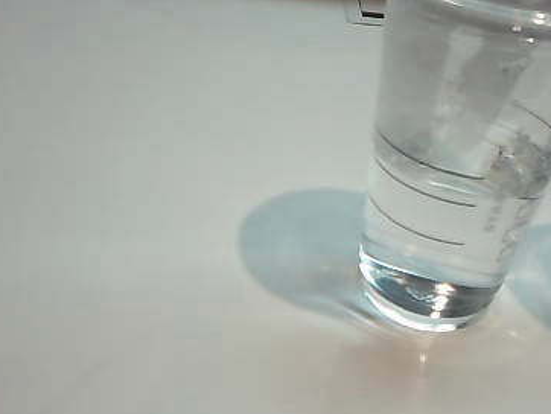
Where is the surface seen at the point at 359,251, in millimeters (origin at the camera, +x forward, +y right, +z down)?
(317, 39, 21)

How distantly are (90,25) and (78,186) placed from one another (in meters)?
0.226

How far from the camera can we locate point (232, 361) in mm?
277

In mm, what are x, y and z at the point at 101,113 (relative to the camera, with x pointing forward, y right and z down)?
(440, -108, -57)

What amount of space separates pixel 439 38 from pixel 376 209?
0.084 meters

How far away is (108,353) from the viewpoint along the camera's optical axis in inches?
10.84

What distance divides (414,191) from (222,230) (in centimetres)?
11.9

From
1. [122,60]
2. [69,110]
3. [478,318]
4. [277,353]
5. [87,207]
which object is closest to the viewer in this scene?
[277,353]

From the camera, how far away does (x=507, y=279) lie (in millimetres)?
337

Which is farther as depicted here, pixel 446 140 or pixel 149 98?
pixel 149 98

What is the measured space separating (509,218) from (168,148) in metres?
0.215

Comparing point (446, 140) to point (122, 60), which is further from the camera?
point (122, 60)

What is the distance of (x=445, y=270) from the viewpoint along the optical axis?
280 millimetres

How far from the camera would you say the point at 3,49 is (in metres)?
0.501

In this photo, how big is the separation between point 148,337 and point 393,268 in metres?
0.107

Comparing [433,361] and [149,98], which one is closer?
[433,361]

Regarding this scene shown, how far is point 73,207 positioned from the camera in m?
0.356

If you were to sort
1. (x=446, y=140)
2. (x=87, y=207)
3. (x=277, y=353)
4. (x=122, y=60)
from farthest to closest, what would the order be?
(x=122, y=60)
(x=87, y=207)
(x=277, y=353)
(x=446, y=140)

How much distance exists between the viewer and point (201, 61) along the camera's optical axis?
1.700 feet

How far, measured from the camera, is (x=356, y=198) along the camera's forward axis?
385mm

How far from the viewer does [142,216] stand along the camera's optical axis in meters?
0.354

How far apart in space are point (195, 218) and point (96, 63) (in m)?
0.196

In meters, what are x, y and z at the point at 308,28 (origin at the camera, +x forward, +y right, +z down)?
(0.595, 0.028, -0.150)
